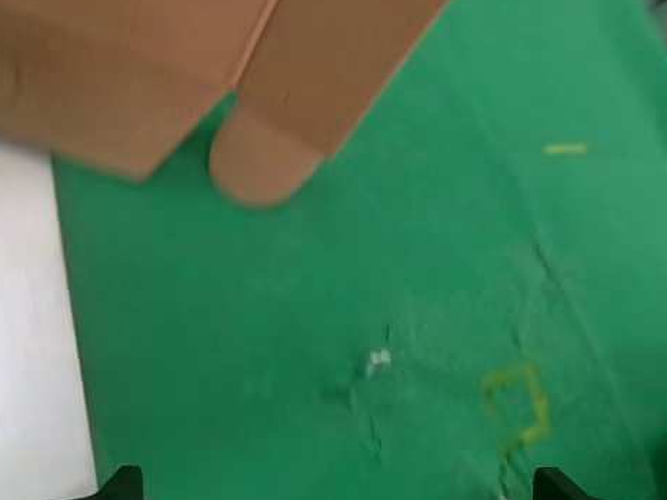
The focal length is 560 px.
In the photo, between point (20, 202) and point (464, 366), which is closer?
point (20, 202)

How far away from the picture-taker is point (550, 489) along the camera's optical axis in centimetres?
14.2

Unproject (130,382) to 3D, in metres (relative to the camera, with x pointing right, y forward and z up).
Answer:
(-0.069, 0.187, -0.045)

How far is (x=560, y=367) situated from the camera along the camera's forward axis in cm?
31.2

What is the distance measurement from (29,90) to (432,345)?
0.201 metres

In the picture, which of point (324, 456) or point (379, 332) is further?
point (379, 332)

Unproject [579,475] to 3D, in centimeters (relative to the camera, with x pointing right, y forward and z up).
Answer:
(12.2, 28.6, -11.2)

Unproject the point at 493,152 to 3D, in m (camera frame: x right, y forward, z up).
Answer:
(0.100, 0.360, 0.062)

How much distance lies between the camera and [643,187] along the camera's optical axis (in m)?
0.450

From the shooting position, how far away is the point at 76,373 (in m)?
0.179

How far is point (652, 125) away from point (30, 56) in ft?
1.643

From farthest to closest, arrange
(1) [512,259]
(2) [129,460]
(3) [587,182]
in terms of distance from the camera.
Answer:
(3) [587,182], (1) [512,259], (2) [129,460]

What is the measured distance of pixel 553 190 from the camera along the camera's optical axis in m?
0.380

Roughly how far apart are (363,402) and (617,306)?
21.4cm

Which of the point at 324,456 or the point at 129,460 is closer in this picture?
the point at 129,460

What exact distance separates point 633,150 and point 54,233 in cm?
44.4

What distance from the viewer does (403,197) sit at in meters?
0.299

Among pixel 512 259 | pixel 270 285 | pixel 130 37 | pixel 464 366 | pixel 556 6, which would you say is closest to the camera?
pixel 130 37

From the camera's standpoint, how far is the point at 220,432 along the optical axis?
19.7 cm

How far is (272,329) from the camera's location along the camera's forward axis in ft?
0.738

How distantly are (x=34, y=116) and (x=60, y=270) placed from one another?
0.059 metres

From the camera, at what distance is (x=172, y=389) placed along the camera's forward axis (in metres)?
0.194

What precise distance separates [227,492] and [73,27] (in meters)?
0.174
